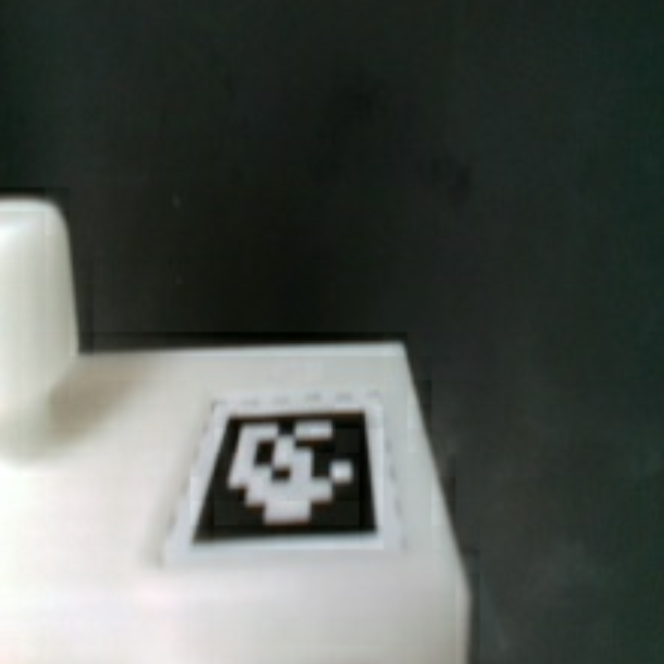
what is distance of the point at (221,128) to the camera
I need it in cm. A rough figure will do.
12 cm.
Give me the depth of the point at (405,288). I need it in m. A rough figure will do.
0.13 m.
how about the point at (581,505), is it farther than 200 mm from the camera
No.
